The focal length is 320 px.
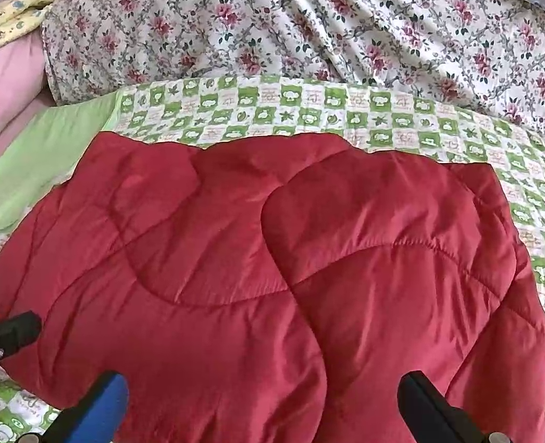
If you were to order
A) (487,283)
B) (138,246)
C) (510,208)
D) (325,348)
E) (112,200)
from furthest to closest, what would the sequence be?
(510,208) → (112,200) → (138,246) → (487,283) → (325,348)

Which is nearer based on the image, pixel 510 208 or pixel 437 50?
pixel 510 208

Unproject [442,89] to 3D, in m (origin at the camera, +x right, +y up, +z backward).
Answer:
(0.312, 0.259, -0.504)

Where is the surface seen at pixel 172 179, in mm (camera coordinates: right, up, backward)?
(-89, 40, -277)

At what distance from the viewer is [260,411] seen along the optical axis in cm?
13.3

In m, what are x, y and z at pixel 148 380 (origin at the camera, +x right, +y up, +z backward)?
(-0.067, -0.083, -0.147)

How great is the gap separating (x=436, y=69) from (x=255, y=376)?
22.43 inches

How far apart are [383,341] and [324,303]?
0.125ft

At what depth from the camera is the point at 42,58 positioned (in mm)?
594

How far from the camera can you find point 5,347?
109 millimetres

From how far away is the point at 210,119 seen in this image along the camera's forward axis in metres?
0.57

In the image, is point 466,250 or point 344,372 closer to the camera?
point 344,372

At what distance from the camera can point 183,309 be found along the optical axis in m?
0.17

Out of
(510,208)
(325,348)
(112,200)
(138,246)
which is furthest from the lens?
(510,208)

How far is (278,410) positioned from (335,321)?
54mm

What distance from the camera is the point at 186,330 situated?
0.531 ft

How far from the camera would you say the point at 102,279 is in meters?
0.20

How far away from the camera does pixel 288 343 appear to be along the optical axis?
15.4 centimetres

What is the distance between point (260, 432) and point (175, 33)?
0.67 metres

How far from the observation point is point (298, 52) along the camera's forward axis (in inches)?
20.95

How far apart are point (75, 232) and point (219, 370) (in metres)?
0.18

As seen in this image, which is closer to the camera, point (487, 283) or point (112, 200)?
point (487, 283)

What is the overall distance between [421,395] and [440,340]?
0.275ft
